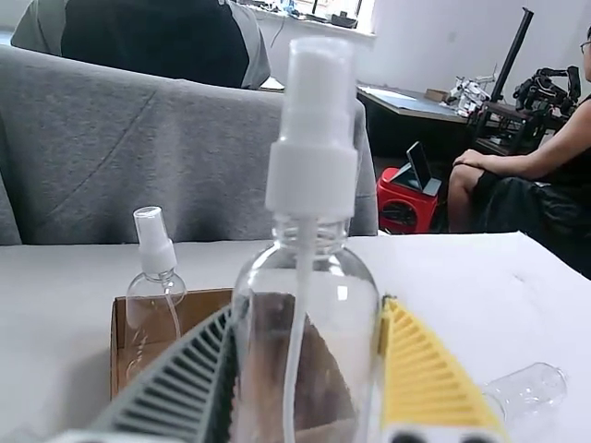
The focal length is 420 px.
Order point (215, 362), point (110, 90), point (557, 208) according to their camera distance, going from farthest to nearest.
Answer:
point (557, 208)
point (110, 90)
point (215, 362)

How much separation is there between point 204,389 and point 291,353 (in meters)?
0.024

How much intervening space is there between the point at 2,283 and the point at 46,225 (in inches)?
3.97

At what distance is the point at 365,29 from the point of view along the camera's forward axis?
128.41 inches

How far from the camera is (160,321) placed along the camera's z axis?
34.6 cm

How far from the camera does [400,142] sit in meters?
2.705

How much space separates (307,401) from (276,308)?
26mm

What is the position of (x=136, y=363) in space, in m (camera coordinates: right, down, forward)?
(-0.148, 0.129, 0.386)

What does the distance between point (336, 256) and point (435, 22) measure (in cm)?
370.7

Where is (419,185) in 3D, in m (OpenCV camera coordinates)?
(0.542, -0.164, 1.843)

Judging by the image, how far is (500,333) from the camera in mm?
547

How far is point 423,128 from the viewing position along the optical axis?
2639mm

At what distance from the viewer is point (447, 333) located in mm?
528

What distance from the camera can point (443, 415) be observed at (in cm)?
8.0

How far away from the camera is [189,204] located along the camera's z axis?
58.7 cm

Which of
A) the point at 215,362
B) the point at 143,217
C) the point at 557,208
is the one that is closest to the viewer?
the point at 215,362

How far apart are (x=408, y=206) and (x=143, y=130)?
58.95 inches

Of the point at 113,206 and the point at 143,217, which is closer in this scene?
the point at 143,217

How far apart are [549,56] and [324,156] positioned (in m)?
3.724

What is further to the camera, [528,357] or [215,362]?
[528,357]

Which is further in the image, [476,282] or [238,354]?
[476,282]

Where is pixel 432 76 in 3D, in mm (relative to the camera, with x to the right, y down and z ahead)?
(1114, -1208, 3437)

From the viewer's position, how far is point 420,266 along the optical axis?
2.189 feet
